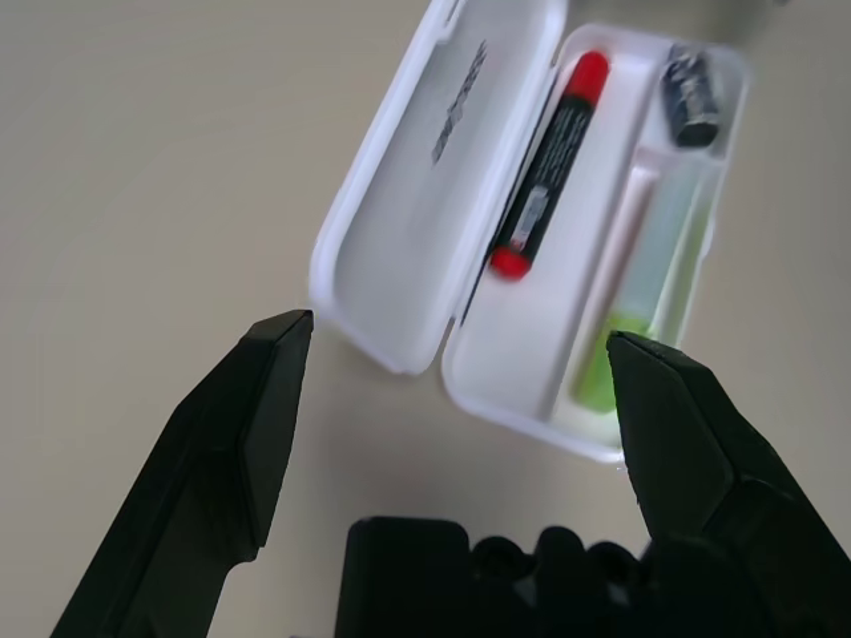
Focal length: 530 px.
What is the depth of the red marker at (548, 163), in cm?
23.6
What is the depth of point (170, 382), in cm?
23.8
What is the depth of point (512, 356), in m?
0.22
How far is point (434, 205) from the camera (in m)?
0.19
